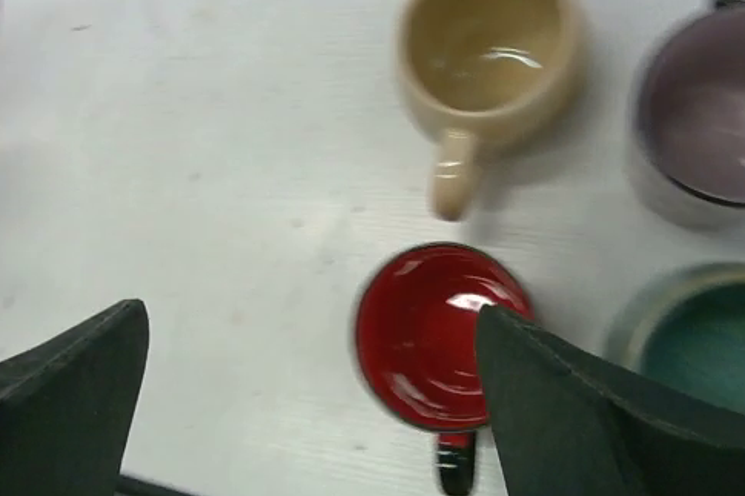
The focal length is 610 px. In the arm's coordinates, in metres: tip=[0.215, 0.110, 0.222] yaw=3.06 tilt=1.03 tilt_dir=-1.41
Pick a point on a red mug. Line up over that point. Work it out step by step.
Red mug: at (423, 301)
Where the gripper would land: (456, 310)
Offset right in the image ≈ -0.014 m
Offset up in the image ≈ 0.005 m
Image right, in the arm's axes = (cos(yaw), sin(yaw)) = (cos(3.06), sin(3.06)) = (-0.997, 0.082)
Image up, in the arm's axes = (-sin(yaw), cos(yaw)) = (-0.082, -0.997)
Move = offset right × image right + offset up × image up = -0.014 × (-0.997, 0.082) + 0.005 × (-0.082, -0.997) = (0.014, -0.006) m
New position = tip + move = (0.215, 0.110) + (0.014, -0.006) = (0.229, 0.104) m
Distance to move = √(0.014² + (-0.006)²) = 0.015 m
Lined up before moving (within 0.02 m)? 0.015 < 0.02, so yes
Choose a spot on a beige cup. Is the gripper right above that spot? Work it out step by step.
Beige cup: at (490, 40)
Where the gripper would land: (456, 310)
Offset right in the image ≈ 0.027 m
Offset up in the image ≈ 0.152 m
Image right, in the arm's axes = (cos(yaw), sin(yaw)) = (cos(3.06), sin(3.06)) = (-0.997, 0.082)
Image up, in the arm's axes = (-sin(yaw), cos(yaw)) = (-0.082, -0.997)
Move = offset right × image right + offset up × image up = 0.027 × (-0.997, 0.082) + 0.152 × (-0.082, -0.997) = (-0.039, -0.149) m
New position = tip + move = (0.215, 0.110) + (-0.039, -0.149) = (0.176, -0.039) m
Distance to move = √((-0.039)² + (-0.149)²) = 0.154 m
Lined up (within 0.02 m)? 0.154 ≥ 0.02, so no
